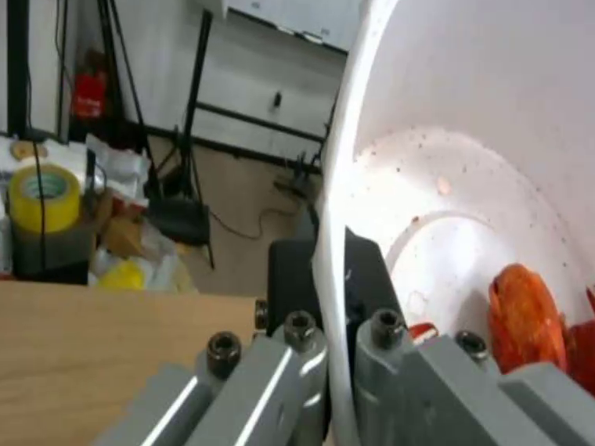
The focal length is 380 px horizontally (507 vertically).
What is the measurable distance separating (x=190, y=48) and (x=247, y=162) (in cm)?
81.5

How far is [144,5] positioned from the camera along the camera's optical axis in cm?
236.0

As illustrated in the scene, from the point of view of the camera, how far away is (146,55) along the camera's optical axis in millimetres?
2485

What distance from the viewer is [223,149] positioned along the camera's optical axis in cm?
295.3

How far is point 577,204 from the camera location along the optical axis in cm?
23.4

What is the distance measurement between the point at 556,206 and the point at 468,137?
6.5 centimetres

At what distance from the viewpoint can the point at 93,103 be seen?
2199 millimetres

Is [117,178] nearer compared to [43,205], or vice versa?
[43,205]

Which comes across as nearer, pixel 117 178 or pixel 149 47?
pixel 117 178

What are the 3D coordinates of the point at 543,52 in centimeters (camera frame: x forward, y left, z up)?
(21.1, -13.4, 6.9)

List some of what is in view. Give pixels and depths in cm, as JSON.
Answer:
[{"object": "bowl", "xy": [503, 144], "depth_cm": 23.8}]

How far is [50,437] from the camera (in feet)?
1.241

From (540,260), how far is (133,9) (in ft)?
8.628

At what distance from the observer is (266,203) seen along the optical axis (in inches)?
109.32

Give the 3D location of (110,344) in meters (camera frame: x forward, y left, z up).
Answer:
(0.480, 0.244, -0.119)

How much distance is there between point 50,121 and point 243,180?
1.482m

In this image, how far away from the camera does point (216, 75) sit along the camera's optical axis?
2.687m

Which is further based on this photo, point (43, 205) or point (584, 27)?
point (43, 205)
